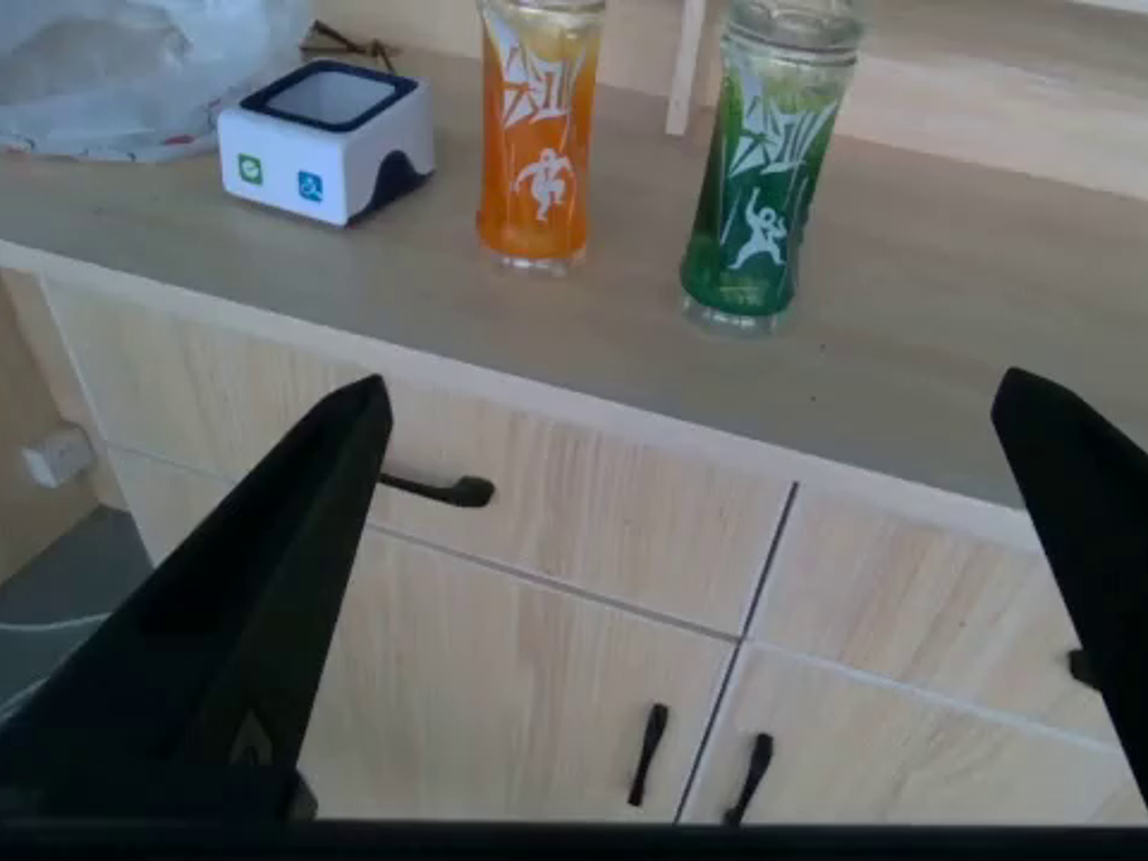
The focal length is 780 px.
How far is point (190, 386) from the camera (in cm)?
46.9
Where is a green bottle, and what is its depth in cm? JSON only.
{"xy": [790, 37], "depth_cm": 34.8}
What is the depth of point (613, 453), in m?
0.404
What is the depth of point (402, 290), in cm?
47.3
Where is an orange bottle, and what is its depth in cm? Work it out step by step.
Pixel: (544, 96)
Endpoints: (485, 135), (590, 136)
Span in the image = sqrt((590 - 485)^2 + (136 - 135)^2) = 105 px
Actual span: about 5.8 cm
Depth = focal length * actual span / span in the image = 780 * 5.8 / 105 = 43.1 cm
